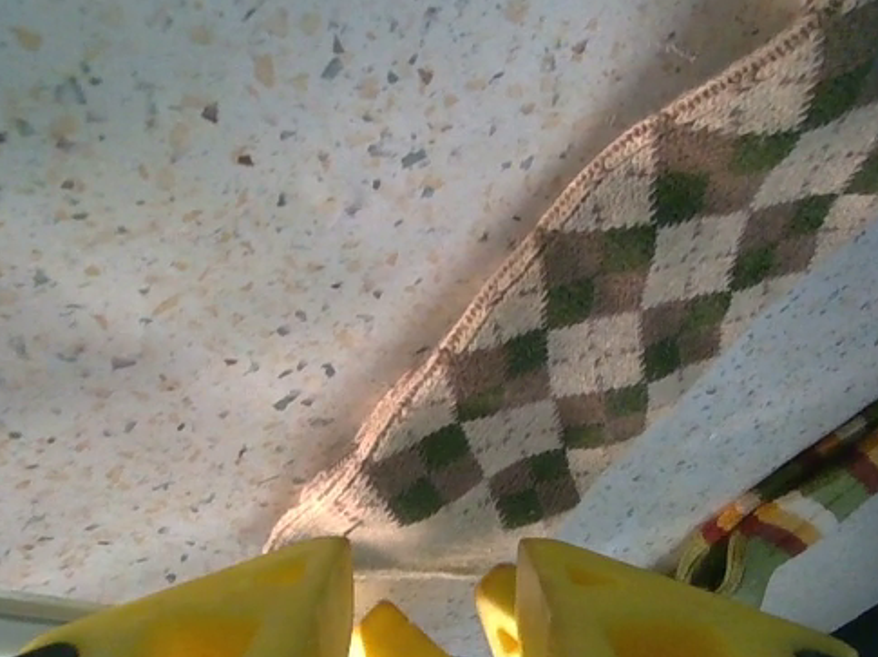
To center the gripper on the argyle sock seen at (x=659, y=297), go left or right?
Right.
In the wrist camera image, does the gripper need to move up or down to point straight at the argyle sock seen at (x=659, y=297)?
Up.
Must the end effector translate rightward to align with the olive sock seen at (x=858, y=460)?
Yes.
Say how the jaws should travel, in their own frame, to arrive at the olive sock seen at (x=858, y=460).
16.3 cm to the right; 9.9 cm down; 14.8 cm forward.
